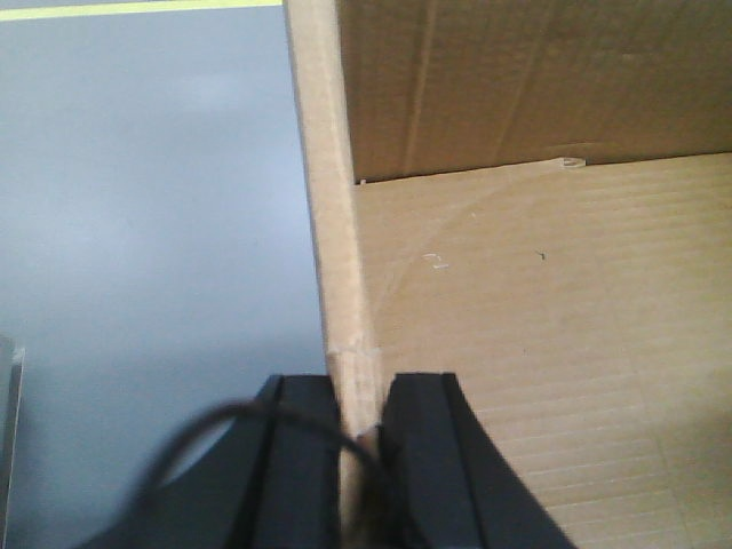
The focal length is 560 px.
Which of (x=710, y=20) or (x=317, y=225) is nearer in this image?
(x=317, y=225)

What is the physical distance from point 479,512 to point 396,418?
20mm

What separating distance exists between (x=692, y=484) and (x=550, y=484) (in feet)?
0.225

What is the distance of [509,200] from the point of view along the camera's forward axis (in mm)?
336

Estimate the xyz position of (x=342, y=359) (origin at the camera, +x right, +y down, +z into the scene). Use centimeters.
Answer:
(-0.2, 1.8, 9.4)

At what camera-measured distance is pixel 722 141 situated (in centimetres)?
34.5

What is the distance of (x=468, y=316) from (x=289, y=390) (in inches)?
8.87

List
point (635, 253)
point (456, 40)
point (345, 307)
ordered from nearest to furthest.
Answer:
point (345, 307)
point (456, 40)
point (635, 253)

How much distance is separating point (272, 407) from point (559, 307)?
0.849 ft

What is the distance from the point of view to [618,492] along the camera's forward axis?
270 millimetres

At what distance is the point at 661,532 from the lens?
26.2 cm

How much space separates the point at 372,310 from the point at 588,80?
159 millimetres

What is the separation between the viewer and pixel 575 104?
298 mm

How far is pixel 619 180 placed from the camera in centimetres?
34.9

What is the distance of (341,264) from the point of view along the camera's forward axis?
0.321 ft

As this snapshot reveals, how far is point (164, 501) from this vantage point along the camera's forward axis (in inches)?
2.80

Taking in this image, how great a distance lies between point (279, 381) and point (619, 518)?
0.236 m

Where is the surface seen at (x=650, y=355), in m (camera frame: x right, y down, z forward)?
(0.157, 0.056, 0.300)

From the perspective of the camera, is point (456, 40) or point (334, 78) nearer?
point (334, 78)

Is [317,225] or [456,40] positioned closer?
[317,225]

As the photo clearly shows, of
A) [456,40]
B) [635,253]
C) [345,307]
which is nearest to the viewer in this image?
[345,307]

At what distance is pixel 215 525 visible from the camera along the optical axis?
0.206 ft

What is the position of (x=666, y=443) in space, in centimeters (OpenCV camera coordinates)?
(15.5, 9.5, 28.0)
